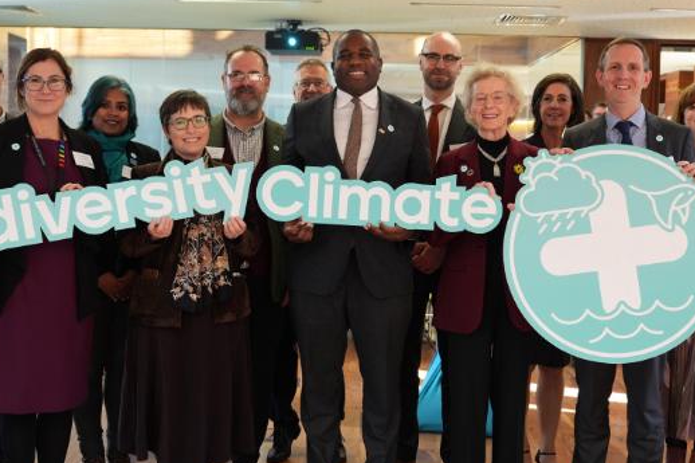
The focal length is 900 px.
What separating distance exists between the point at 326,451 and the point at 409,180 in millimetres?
934

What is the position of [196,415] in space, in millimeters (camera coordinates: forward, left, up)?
(2850, 484, -589)

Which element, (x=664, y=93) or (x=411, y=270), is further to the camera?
(x=664, y=93)

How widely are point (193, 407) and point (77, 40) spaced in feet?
29.7

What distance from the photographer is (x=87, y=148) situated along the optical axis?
2776 millimetres

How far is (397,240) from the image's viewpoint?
286 centimetres

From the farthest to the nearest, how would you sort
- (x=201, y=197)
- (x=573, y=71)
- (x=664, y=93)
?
1. (x=664, y=93)
2. (x=573, y=71)
3. (x=201, y=197)

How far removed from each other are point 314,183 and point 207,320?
0.58 metres

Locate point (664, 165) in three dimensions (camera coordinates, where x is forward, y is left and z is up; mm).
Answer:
(2777, -961, 198)

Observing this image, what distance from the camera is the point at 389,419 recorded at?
297cm

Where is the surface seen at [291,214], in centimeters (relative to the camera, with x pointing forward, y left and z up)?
(266, 17, 5)

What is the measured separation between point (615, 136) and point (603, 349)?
2.35 feet

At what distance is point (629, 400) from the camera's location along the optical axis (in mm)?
2953

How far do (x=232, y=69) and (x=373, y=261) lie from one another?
3.06ft

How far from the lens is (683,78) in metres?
14.8

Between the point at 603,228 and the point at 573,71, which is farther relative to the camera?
the point at 573,71

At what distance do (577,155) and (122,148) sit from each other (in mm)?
1633

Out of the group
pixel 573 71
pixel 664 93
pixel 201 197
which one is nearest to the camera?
pixel 201 197

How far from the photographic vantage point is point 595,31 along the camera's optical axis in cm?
1041

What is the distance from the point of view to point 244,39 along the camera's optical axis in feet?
36.3

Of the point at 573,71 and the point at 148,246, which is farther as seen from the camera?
the point at 573,71

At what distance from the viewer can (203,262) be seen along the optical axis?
2821 mm

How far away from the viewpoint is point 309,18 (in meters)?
9.65
